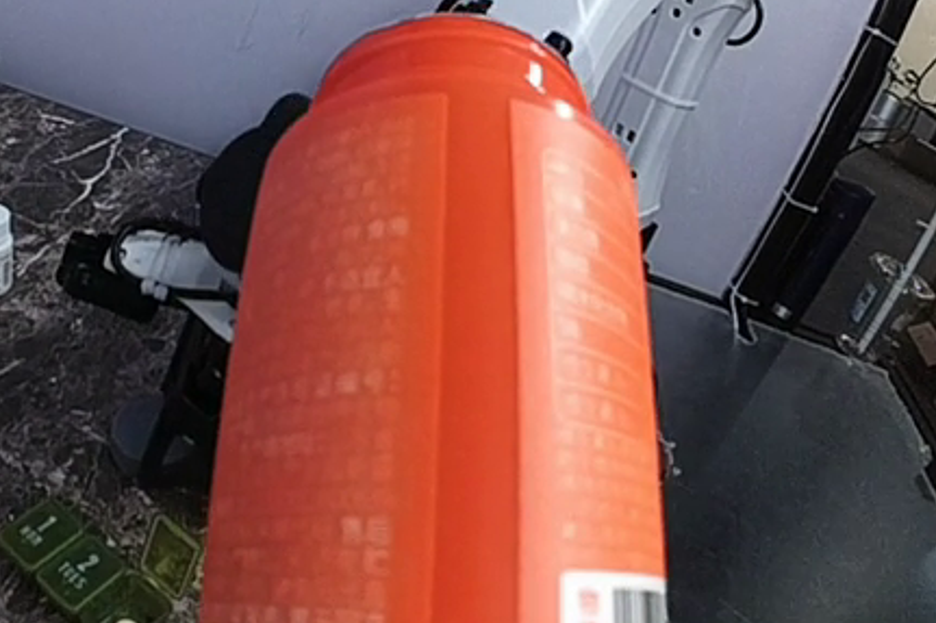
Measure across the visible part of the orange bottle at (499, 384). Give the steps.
Actual span ≈ 4.5 cm
Opposite edges: (226, 384), (652, 384)
Apparent span = 652 - 226 = 426 px
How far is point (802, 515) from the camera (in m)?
0.530
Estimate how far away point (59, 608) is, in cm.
29.2
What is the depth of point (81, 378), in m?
0.434
